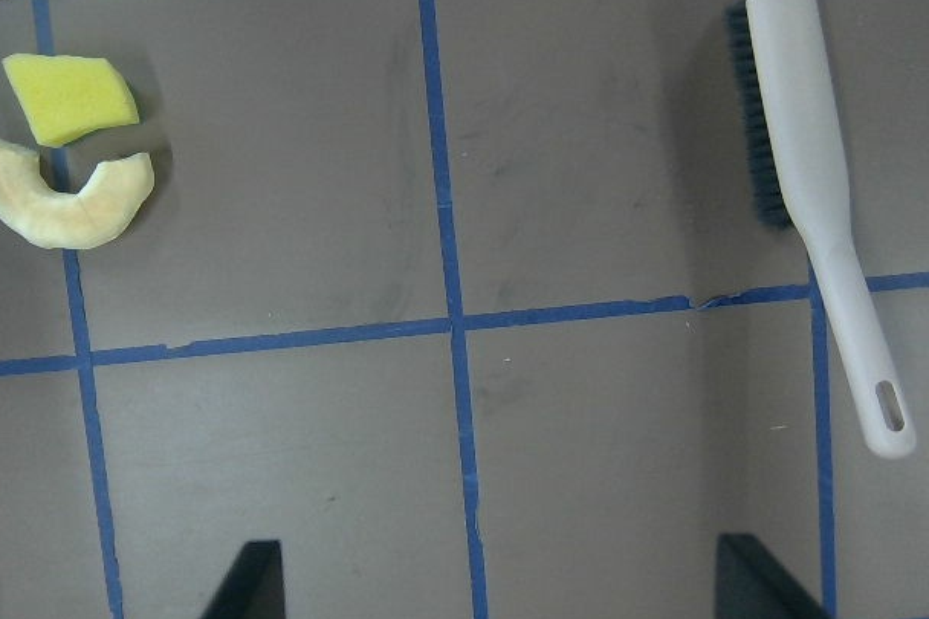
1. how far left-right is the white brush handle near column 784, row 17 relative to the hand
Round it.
right by 18 centimetres
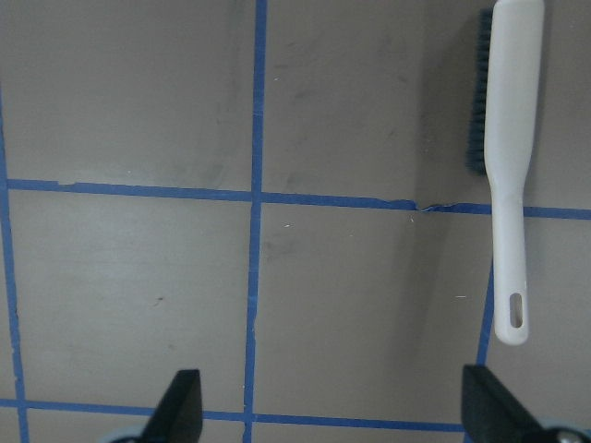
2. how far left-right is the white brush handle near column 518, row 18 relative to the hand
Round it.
right by 16 centimetres
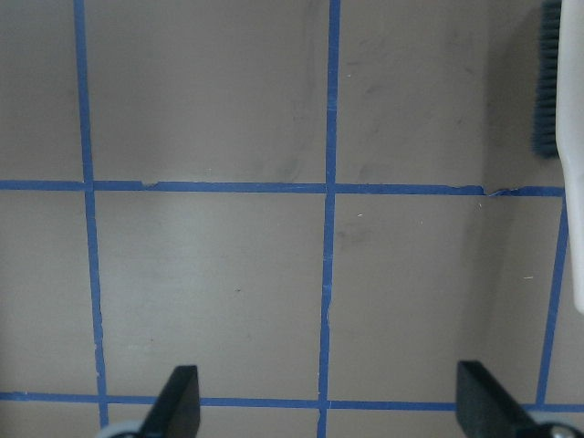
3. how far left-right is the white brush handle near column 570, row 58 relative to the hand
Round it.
right by 22 centimetres
